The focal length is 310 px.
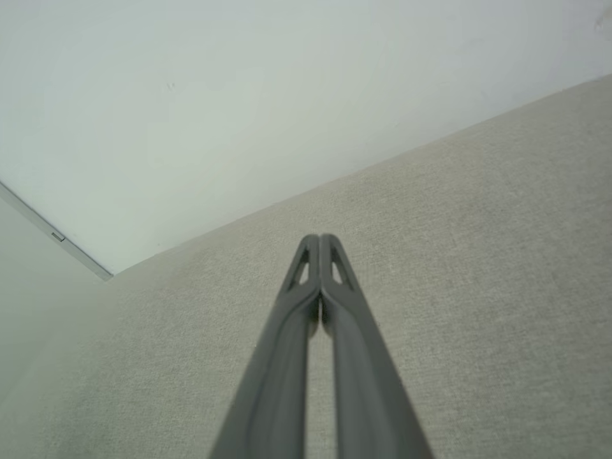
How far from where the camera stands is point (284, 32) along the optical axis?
1.792 ft

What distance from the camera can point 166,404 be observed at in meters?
0.297

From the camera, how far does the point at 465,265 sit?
0.801ft

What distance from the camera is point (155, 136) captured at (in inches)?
28.33

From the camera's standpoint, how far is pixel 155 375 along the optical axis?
335 mm

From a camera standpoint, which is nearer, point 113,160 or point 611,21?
point 611,21

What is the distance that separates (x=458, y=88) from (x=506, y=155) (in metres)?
0.298

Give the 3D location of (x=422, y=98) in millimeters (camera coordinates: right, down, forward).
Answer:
(220, -248, 574)

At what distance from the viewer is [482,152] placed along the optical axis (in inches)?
13.90

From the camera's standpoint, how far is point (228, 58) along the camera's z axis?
1.930 feet

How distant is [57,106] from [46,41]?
0.141 m

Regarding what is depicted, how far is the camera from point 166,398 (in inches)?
11.92

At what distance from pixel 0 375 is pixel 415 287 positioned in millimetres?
1069

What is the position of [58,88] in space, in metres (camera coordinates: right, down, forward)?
(-0.550, -0.314, 0.681)

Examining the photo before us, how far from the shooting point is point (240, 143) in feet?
2.272

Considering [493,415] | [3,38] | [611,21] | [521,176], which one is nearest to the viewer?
[493,415]

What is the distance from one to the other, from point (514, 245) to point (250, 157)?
0.581 meters

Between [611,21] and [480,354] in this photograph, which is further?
[611,21]

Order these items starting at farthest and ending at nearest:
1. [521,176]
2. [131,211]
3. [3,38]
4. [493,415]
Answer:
[131,211] → [3,38] → [521,176] → [493,415]

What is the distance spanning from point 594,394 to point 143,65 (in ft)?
2.598

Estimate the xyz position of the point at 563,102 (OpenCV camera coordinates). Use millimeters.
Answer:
(315, -156, 359)

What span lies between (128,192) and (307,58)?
0.591 meters

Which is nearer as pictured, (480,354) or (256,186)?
(480,354)
